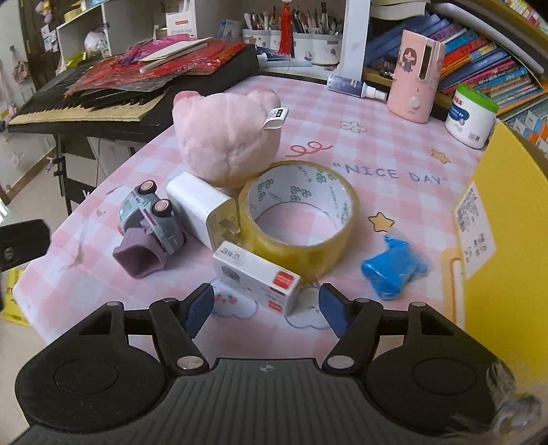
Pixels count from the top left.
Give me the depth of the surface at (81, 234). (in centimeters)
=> Approximately 20.5 cm.
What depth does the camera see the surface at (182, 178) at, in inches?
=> Approximately 7.3 in.
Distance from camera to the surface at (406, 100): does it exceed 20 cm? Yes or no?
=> Yes.
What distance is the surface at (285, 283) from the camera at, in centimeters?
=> Approximately 14.4 cm.
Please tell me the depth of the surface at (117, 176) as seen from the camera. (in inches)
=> Approximately 10.4 in.
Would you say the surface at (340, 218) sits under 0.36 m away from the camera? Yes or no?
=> Yes.
